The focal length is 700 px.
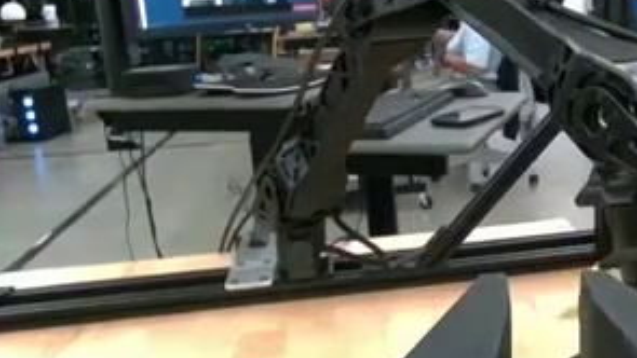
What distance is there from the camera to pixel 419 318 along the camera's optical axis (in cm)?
70.4

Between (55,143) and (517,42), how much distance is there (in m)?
5.94

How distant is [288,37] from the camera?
1736 millimetres

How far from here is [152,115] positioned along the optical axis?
1.39 metres

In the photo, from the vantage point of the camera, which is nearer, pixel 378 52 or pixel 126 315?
pixel 378 52

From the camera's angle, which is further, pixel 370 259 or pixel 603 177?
pixel 370 259

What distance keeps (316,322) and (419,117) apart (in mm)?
734

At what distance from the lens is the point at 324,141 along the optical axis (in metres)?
0.69

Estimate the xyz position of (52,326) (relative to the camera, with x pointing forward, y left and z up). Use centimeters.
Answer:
(79.0, 26.4, -15.2)

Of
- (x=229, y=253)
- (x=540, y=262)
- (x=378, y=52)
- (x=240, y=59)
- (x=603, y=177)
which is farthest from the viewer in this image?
(x=240, y=59)

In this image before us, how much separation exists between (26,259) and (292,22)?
7.537 ft

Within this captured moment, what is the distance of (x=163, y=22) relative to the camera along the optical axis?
54.41 inches

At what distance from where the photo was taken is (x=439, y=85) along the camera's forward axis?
5.539 feet

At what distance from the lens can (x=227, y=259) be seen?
895mm

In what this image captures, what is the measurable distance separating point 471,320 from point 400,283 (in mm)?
706

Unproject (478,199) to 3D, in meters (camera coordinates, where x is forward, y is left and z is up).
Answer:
(0.767, -0.179, -0.023)

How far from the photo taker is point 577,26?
42.6cm

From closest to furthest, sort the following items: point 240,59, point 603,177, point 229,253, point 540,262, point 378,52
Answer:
point 603,177 → point 378,52 → point 540,262 → point 229,253 → point 240,59

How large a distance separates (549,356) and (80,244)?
10.757 ft

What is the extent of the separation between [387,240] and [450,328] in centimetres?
82.1

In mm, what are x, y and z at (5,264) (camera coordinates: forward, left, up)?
(3486, 1360, -381)

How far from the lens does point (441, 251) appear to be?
793mm
